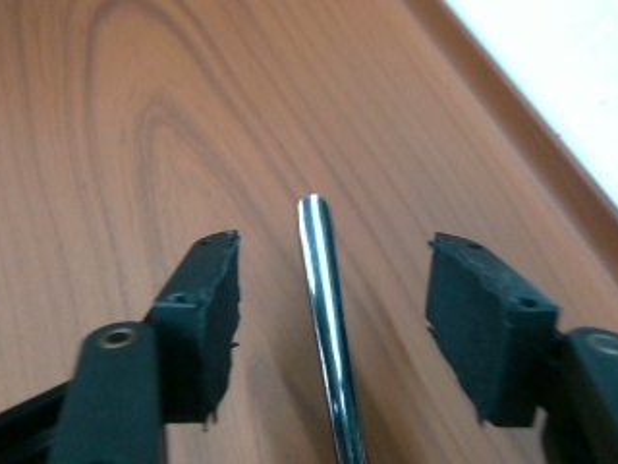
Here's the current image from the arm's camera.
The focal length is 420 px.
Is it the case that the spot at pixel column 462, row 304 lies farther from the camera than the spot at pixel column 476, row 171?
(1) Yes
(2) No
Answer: 2
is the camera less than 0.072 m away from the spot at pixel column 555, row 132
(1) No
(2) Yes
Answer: 1
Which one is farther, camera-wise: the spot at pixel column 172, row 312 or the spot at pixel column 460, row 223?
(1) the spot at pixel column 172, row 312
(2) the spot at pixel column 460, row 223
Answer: 2
